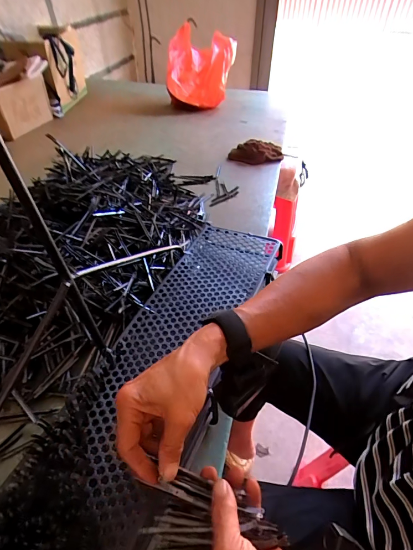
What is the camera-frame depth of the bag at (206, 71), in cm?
116.9
